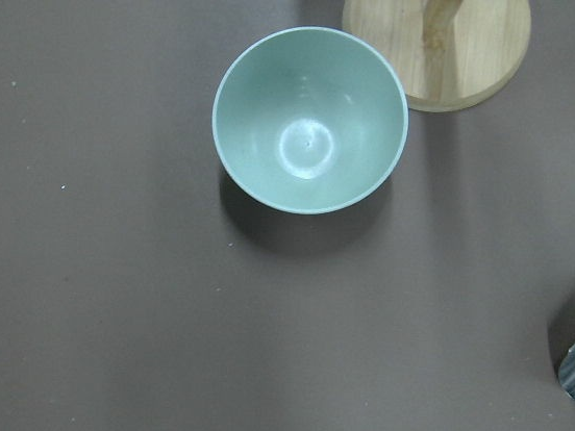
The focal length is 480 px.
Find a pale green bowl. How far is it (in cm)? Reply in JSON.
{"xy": [310, 117], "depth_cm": 38.3}
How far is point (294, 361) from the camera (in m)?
0.364
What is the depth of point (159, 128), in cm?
39.4
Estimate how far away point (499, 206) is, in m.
0.373
